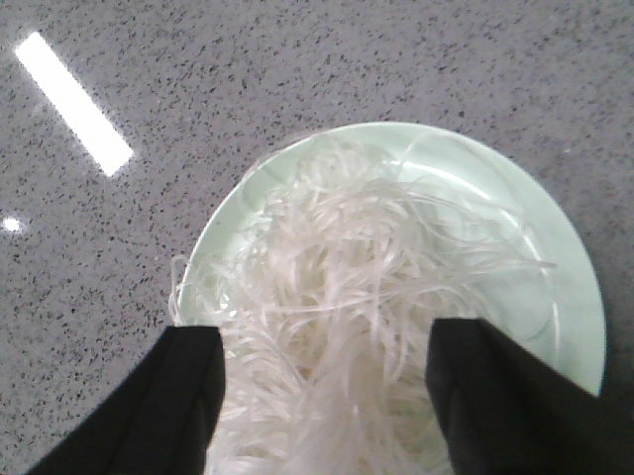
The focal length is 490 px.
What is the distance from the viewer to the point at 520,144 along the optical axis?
23.6 centimetres

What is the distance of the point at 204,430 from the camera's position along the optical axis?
9.8 centimetres

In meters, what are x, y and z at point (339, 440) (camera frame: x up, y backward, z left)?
(-0.078, -0.177, -0.009)

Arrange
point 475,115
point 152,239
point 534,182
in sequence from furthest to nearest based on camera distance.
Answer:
point 152,239
point 475,115
point 534,182

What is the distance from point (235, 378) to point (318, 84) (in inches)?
6.33

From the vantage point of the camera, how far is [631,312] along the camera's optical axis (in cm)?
20.8

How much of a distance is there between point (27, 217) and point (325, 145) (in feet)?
0.61

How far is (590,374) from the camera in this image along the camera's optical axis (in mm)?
189

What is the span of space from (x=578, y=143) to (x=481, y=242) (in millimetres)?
66

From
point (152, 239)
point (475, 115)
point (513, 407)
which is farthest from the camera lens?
point (152, 239)

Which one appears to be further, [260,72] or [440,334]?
[260,72]

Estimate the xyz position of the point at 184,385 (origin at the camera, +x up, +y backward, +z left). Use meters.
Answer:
(-0.032, -0.097, 0.026)

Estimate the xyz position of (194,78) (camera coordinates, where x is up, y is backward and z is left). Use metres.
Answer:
(0.087, -0.290, 0.071)

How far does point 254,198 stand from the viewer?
24.5cm

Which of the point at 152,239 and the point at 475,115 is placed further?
the point at 152,239

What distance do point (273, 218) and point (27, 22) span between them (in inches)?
9.31

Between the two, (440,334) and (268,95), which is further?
(268,95)

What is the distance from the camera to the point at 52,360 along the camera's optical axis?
10.40 inches

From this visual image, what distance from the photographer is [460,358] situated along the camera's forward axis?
8.8 cm

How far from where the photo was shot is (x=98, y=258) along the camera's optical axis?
27.4 centimetres

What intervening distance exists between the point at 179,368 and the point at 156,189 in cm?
19.2

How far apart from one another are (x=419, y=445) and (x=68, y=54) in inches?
12.03

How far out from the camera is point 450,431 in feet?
0.29
